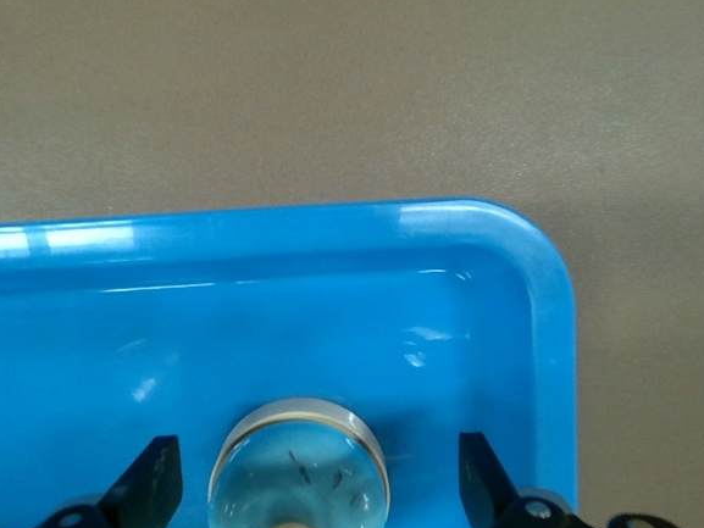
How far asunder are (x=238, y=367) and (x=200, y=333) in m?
0.019

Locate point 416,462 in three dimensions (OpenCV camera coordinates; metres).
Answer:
(0.024, 0.075, 0.177)

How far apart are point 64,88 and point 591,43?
0.623 ft

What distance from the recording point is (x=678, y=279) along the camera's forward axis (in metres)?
0.179

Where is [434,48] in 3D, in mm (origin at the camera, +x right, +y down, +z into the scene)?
(30, -78, 170)

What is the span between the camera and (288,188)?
171 millimetres

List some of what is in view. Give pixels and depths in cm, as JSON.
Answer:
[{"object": "tray", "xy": [549, 329], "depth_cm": 14.6}, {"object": "bell", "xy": [300, 489], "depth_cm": 14.2}]

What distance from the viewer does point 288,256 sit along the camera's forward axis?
146 millimetres

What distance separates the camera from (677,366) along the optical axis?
0.595 ft

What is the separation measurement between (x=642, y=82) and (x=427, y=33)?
0.267ft

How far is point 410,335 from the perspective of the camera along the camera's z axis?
0.173 m

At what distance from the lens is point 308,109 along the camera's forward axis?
0.557 ft

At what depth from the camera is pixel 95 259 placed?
5.44 inches

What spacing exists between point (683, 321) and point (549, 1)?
0.130 m

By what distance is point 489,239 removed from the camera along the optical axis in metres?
0.143
